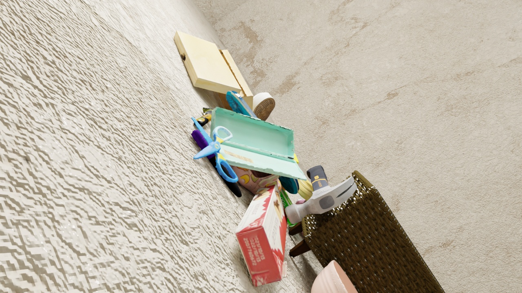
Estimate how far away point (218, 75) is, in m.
0.957
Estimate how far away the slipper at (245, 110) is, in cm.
86.0
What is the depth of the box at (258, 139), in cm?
70.9
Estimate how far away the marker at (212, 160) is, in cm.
61.1
